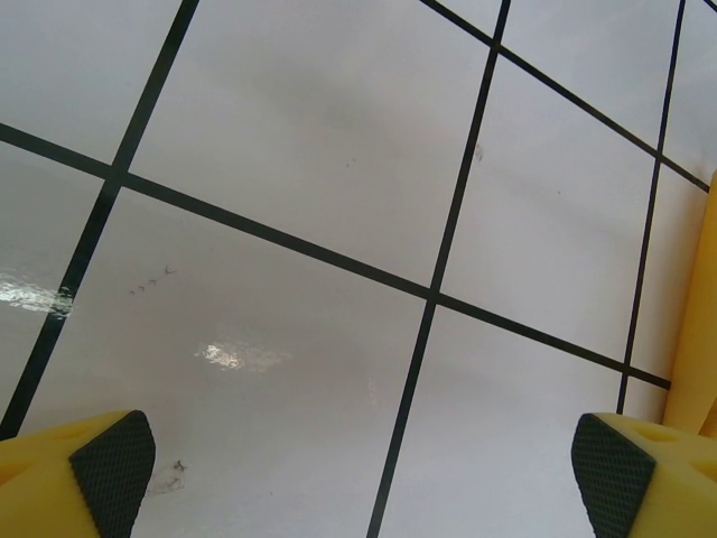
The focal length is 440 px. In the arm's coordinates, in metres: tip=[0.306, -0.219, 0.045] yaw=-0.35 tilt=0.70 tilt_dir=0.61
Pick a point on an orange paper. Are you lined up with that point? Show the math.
Orange paper: pixel (697, 325)
Going straight down, the gripper lands at: (305, 401)
Offset right in the picture ≈ 0.178 m
Offset up in the picture ≈ 0.020 m
Picture right, in the arm's axes = (cos(yaw), sin(yaw)) = (cos(-0.35), sin(-0.35)) = (0.939, -0.343)
Picture up, in the arm's axes = (-sin(yaw), cos(yaw)) = (0.343, 0.939)
Move = offset right · picture right + offset up · picture up = 0.178 · (0.939, -0.343) + 0.020 · (0.343, 0.939) = (0.174, -0.042) m
Target = tip + move = (0.306, -0.219) + (0.174, -0.042) = (0.480, -0.261) m
Distance to move = √(0.174² + (-0.042)²) = 0.179 m
Lined up (within 0.02 m)? 0.179 ≥ 0.02, so no
